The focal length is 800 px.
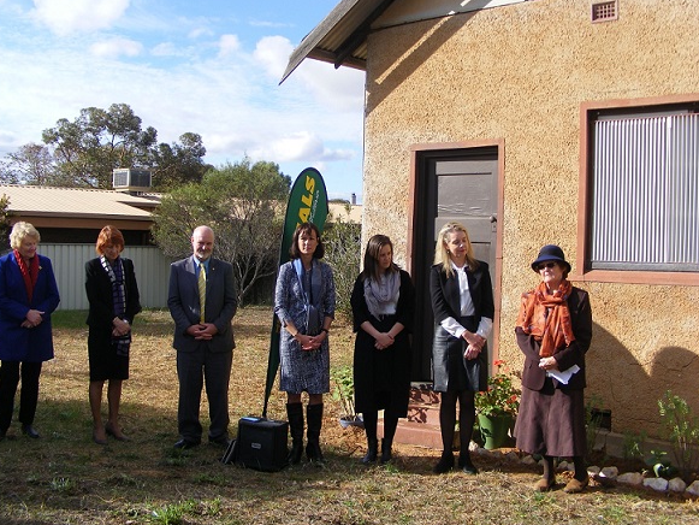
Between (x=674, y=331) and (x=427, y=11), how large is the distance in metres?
3.60

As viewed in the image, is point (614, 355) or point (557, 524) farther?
point (614, 355)

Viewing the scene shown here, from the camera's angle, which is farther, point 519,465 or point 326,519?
point 519,465

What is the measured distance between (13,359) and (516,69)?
5.01 m

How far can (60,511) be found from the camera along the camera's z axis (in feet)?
16.5

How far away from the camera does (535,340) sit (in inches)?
229

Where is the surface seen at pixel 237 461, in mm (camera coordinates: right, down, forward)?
(-887, 1579, 6346)

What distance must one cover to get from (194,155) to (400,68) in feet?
126

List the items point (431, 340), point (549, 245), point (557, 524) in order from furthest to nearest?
point (431, 340) > point (549, 245) > point (557, 524)

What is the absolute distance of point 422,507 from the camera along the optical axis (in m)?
5.30

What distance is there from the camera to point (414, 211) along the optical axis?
24.5ft

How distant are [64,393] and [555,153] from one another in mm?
6166

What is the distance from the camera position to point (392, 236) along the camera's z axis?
7618mm

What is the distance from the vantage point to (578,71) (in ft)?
21.6

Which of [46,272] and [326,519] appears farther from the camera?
[46,272]

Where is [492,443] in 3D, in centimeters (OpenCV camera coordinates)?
(121, 153, 677)

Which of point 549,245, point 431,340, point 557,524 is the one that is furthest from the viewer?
point 431,340

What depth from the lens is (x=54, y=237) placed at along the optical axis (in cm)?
2166

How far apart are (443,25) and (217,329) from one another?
11.2 feet

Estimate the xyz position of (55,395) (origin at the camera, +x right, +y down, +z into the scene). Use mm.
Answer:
(-3353, 1518, 9115)

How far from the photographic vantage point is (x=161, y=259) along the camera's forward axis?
22.7 m

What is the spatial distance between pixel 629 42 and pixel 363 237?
2975mm

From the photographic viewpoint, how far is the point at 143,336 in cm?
1522
